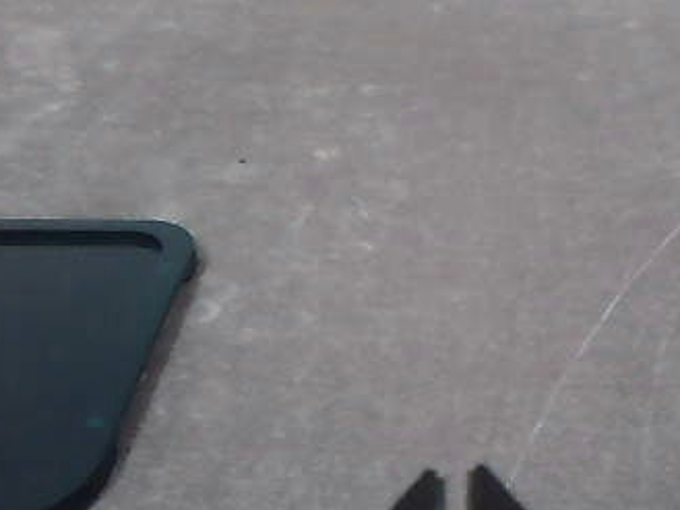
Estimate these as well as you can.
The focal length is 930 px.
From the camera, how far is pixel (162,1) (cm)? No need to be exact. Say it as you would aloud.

Sixty-eight centimetres.

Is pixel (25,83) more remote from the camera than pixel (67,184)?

Yes.

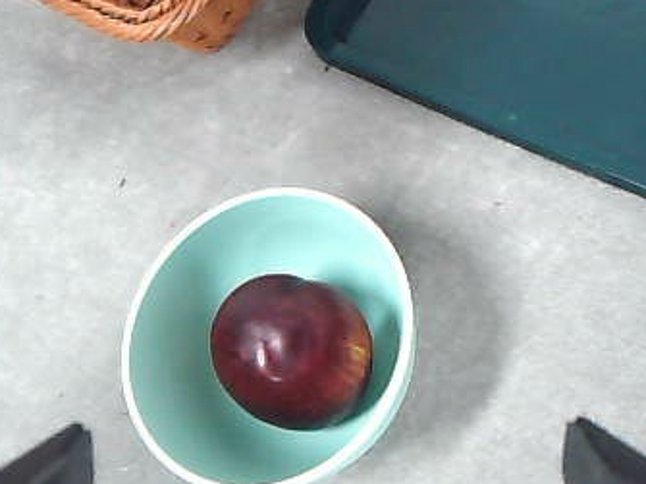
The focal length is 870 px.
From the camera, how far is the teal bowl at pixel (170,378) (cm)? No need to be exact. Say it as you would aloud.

Thirty-six centimetres.

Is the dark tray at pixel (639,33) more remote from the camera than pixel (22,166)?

No.

